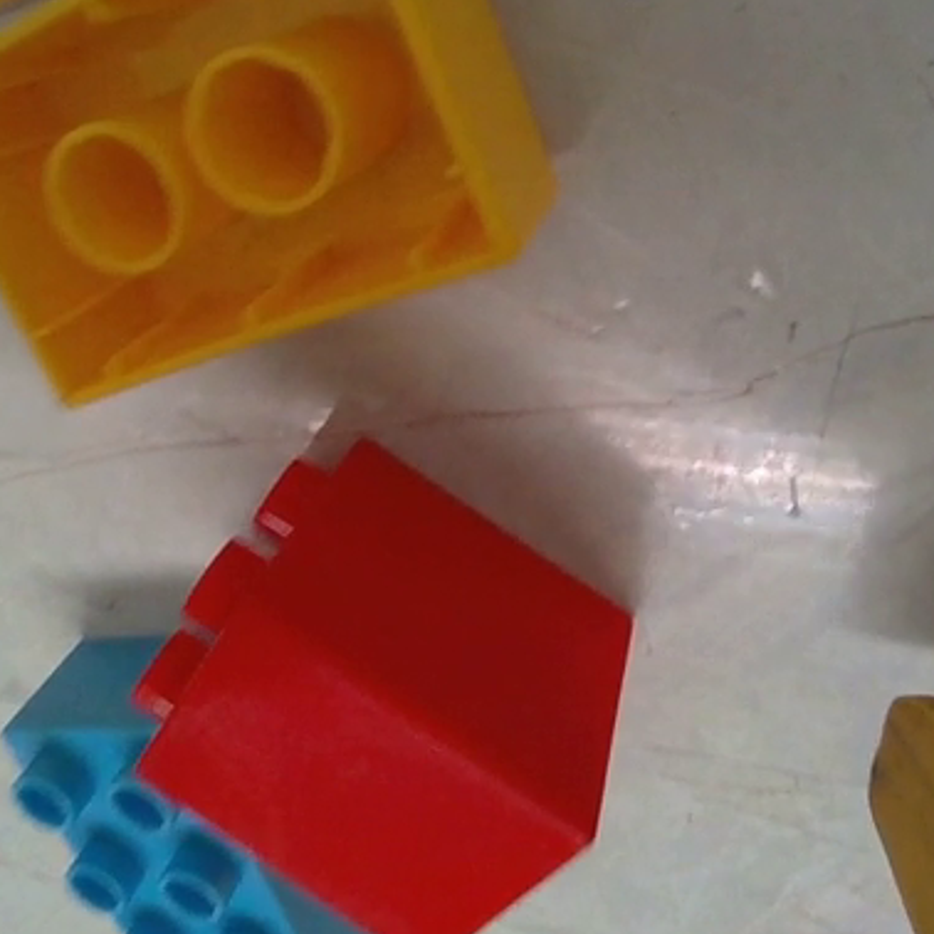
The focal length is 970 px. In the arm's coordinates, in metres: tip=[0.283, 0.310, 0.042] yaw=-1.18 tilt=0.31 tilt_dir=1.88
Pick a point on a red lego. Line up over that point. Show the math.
Red lego: pixel (396, 754)
Spot straight below the gripper: (421, 757)
Gap right in the image ≈ -0.001 m
Gap up in the image ≈ 0.004 m
Image right, in the arm's axes = (cos(yaw), sin(yaw)) = (cos(-1.18), sin(-1.18)) = (0.381, -0.925)
Image up, in the arm's axes = (-sin(yaw), cos(yaw)) = (0.925, 0.381)
Move = gap right × image right + gap up × image up = -0.001 × (0.381, -0.925) + 0.004 × (0.925, 0.381) = (0.003, 0.002) m
New position = tip + move = (0.283, 0.310) + (0.003, 0.002) = (0.286, 0.312) m
Distance to move = √(0.003² + 0.002²) = 0.004 m
Lined up already (within 0.02 m)? 0.004 < 0.02, so yes
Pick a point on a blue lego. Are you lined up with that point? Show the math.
Blue lego: pixel (112, 870)
Spot straight below the gripper: (421, 757)
Gap right in the image ≈ -0.045 m
Gap up in the image ≈ -0.042 m
Image right, in the arm's axes = (cos(yaw), sin(yaw)) = (cos(-1.18), sin(-1.18)) = (0.381, -0.925)
Image up, in the arm's axes = (-sin(yaw), cos(yaw)) = (0.925, 0.381)
Move = gap right × image right + gap up × image up = -0.045 × (0.381, -0.925) + (-0.042) × (0.925, 0.381) = (-0.056, 0.026) m
New position = tip + move = (0.283, 0.310) + (-0.056, 0.026) = (0.227, 0.336) m
Distance to move = √((-0.056)² + 0.026²) = 0.062 m
Lined up (within 0.02 m)? 0.062 ≥ 0.02, so no
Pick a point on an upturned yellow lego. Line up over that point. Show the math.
Upturned yellow lego: pixel (233, 102)
Spot straight below the gripper: (421, 757)
Gap right in the image ≈ -0.017 m
Gap up in the image ≈ 0.059 m
Image right, in the arm's axes = (cos(yaw), sin(yaw)) = (cos(-1.18), sin(-1.18)) = (0.381, -0.925)
Image up, in the arm's axes = (-sin(yaw), cos(yaw)) = (0.925, 0.381)
Move = gap right × image right + gap up × image up = -0.017 × (0.381, -0.925) + 0.059 × (0.925, 0.381) = (0.048, 0.038) m
New position = tip + move = (0.283, 0.310) + (0.048, 0.038) = (0.331, 0.348) m
Distance to move = √(0.048² + 0.038²) = 0.061 m
Lined up already (within 0.02 m)? 0.061 ≥ 0.02, so no
